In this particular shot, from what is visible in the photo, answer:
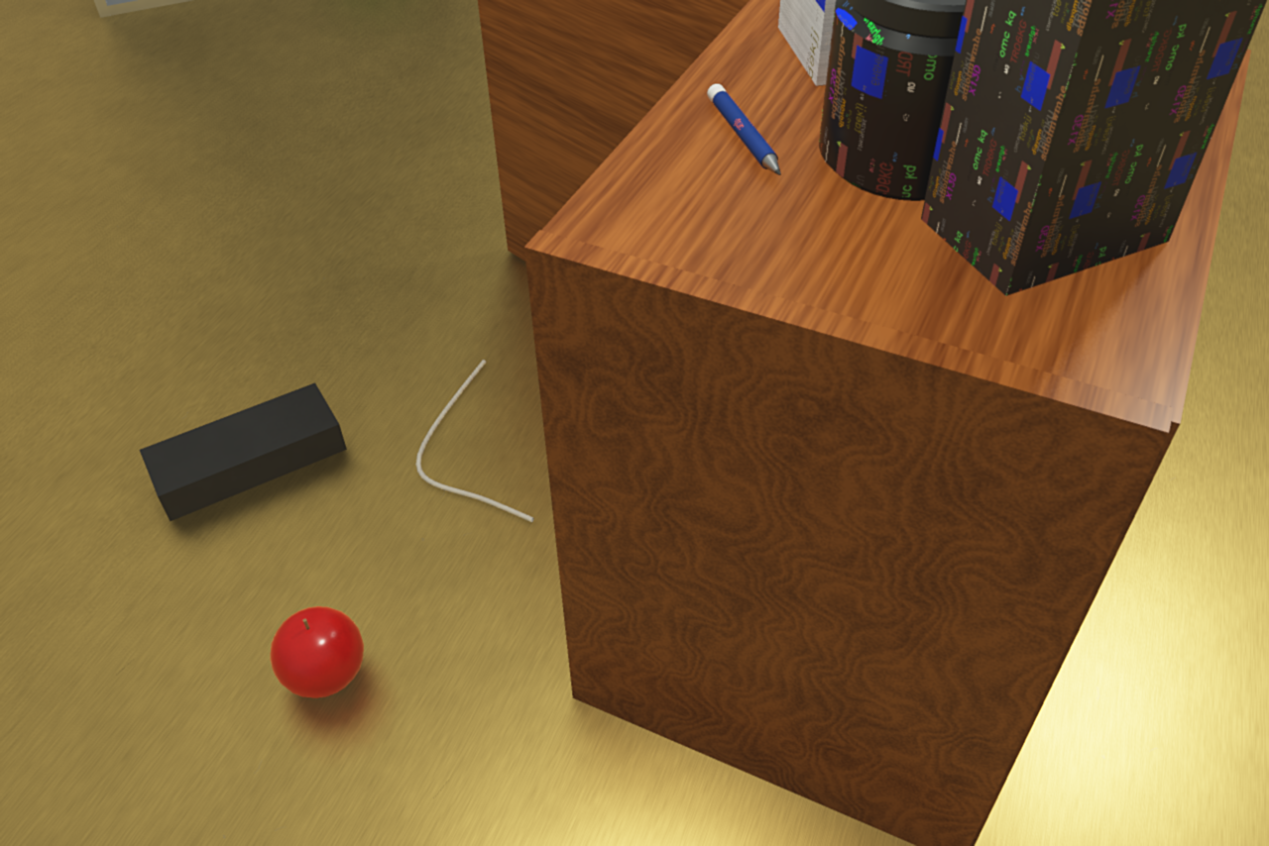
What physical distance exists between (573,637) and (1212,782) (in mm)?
447

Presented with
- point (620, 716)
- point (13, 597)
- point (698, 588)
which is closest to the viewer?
point (698, 588)

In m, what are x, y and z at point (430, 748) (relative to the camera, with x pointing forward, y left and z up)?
(0.774, 0.144, -0.230)

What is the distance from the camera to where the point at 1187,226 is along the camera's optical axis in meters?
0.515

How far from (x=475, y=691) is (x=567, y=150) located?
19.36 inches

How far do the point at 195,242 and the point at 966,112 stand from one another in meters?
0.963

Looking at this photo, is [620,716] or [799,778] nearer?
[799,778]

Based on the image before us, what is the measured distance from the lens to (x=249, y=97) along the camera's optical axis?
55.84 inches

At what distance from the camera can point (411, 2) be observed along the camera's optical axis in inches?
63.20

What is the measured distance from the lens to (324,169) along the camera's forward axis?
129.6cm

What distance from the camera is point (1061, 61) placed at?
407 millimetres

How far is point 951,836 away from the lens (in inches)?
27.25

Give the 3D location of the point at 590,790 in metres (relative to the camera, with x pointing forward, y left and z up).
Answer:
(0.750, 0.030, -0.251)

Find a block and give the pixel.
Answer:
(242, 451)

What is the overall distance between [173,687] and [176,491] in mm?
173

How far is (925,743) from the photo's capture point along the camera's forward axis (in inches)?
25.03

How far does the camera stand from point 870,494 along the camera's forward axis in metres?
0.518

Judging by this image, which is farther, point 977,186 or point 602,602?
point 602,602
